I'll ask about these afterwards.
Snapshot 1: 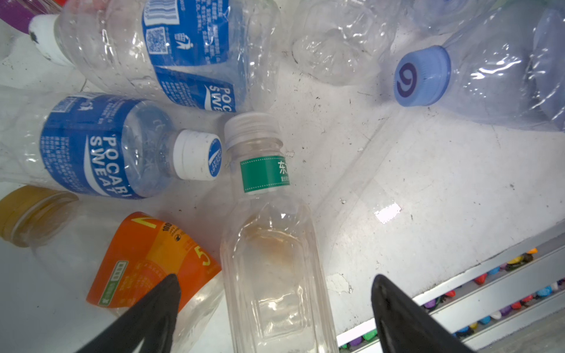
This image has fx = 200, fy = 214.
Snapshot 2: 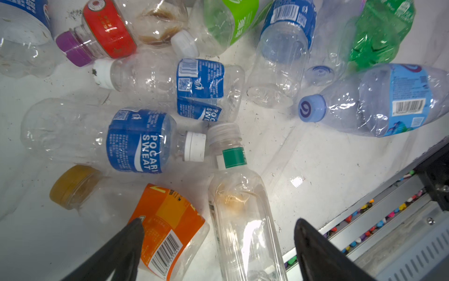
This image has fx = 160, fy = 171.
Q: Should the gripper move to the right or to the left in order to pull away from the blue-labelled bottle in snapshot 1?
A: Right
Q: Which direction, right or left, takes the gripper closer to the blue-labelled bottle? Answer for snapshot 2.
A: Right
